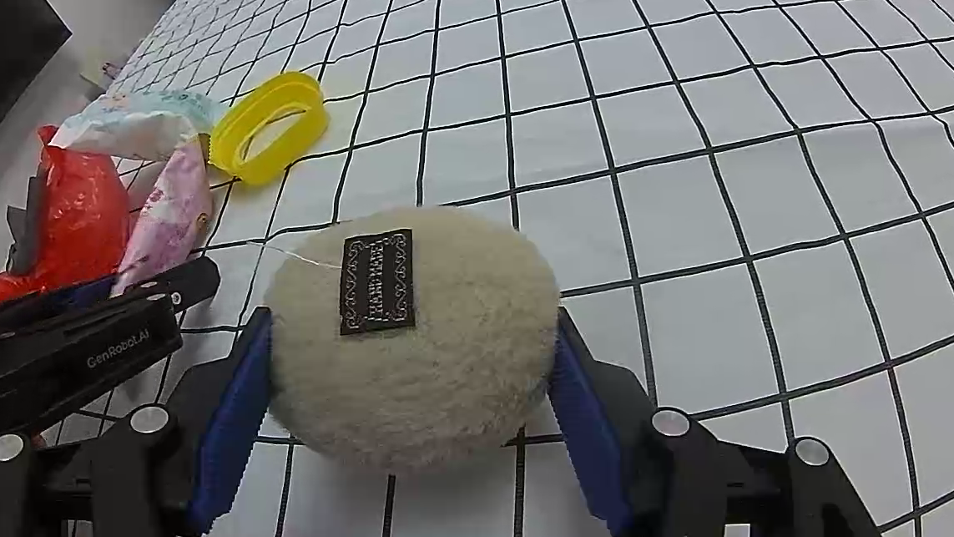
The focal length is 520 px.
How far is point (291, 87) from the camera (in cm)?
29.5
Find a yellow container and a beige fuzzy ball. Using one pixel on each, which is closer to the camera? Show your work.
Yellow container: at (292, 93), depth ≈ 29.5 cm
Beige fuzzy ball: at (450, 387), depth ≈ 10.3 cm
Depths: 10.3 < 29.5
Closer to the camera: beige fuzzy ball
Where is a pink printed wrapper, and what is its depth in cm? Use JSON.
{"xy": [172, 221], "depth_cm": 23.6}
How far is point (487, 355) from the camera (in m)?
0.105
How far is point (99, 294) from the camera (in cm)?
20.2
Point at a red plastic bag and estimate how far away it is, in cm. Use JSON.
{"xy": [83, 217], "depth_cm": 23.0}
